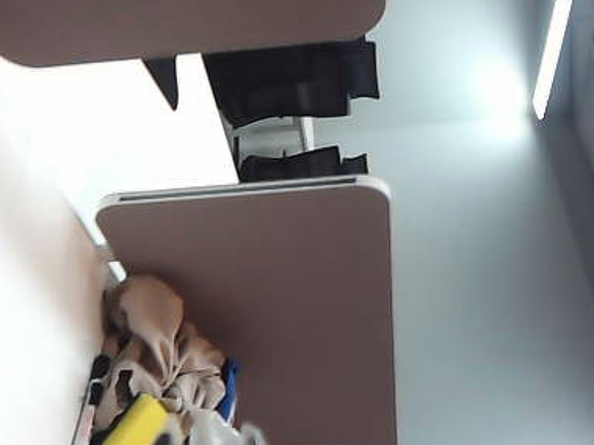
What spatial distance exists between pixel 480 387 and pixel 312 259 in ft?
15.08

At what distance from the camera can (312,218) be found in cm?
77.1

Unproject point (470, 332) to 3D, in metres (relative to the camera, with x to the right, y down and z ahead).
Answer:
(1.273, 0.806, 5.329)

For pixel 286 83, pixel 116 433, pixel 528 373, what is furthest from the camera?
pixel 528 373

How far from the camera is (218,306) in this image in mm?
918

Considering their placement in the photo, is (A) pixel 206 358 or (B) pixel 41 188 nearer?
(B) pixel 41 188

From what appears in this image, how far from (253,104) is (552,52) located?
127.59 inches

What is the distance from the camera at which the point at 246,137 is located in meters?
5.53

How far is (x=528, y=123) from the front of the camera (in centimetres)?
627.3

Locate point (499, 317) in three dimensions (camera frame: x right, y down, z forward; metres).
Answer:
(1.490, 0.696, 5.371)

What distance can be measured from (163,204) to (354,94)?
283.3 centimetres

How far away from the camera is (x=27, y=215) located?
25.97 inches

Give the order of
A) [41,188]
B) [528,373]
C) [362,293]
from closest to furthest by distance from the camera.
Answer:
1. [41,188]
2. [362,293]
3. [528,373]

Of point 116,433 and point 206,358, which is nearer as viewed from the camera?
point 116,433

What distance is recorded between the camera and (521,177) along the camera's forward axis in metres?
5.99

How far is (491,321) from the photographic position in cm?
536.1

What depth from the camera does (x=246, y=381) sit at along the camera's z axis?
1.10 metres

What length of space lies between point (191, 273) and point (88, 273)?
0.12 m

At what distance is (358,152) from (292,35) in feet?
18.99

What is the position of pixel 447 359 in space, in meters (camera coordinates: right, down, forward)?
(1.080, 0.982, 5.236)

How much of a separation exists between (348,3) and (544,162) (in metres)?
5.90

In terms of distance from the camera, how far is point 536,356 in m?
5.20

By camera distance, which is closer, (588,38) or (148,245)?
(148,245)
